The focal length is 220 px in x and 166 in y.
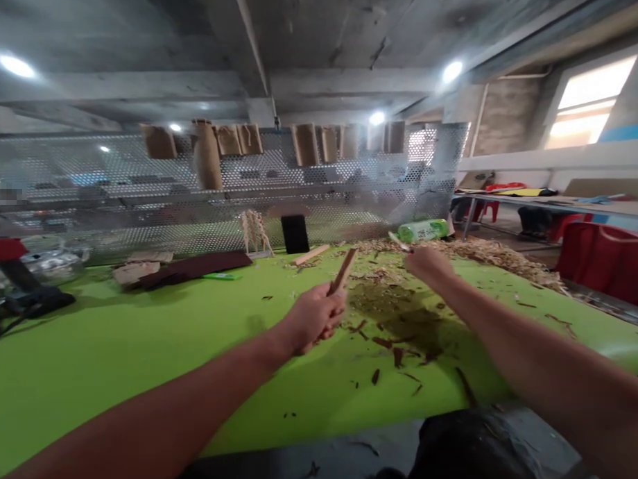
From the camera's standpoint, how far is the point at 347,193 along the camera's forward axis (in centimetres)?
495.3

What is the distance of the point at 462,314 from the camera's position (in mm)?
338

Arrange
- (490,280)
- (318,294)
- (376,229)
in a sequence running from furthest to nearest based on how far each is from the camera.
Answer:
1. (376,229)
2. (490,280)
3. (318,294)

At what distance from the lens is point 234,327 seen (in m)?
0.415

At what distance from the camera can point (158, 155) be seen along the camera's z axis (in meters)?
0.582

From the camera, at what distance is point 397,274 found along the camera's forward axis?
56.5 centimetres

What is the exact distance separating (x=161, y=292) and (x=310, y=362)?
0.461 metres

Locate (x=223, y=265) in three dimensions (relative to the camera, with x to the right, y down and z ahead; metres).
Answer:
(-0.289, 0.103, 0.665)

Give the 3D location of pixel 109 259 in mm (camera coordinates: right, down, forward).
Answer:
(-696, 89, 725)

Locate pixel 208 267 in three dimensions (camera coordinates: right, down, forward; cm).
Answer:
(-32.2, 10.7, 64.0)

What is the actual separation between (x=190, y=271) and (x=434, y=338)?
608 mm

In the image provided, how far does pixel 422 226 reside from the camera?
76.8 centimetres

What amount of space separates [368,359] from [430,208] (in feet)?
2.418

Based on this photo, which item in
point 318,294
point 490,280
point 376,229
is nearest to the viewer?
point 318,294

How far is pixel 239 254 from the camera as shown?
709mm

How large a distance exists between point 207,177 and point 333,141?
39.2 centimetres

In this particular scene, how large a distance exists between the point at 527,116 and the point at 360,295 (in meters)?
7.126

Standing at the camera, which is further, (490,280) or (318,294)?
(490,280)

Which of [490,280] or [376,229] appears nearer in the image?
[490,280]

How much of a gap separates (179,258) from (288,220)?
0.443 metres

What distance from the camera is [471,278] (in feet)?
1.775

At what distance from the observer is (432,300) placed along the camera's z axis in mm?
445
